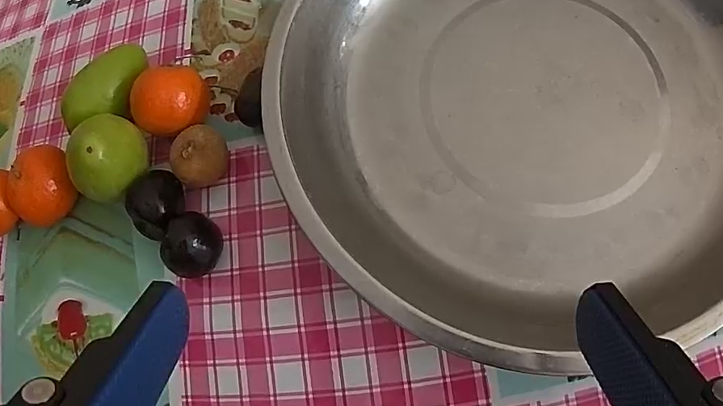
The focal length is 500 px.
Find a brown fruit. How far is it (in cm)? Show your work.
Pixel: (199, 153)
Edge pixels: (191, 127), (206, 185)
Span in pixels = sqrt((206 - 191)^2 + (185 - 127)^2) = 60 px
Physical span ≈ 2.5 cm
Depth = focal length * physical span / span in pixels = 500 * 2.5 / 60 = 20.8 cm
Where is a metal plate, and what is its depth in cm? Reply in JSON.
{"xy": [527, 92], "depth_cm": 21.2}
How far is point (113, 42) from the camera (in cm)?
26.2
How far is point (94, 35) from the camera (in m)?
0.268
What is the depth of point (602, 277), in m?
0.175
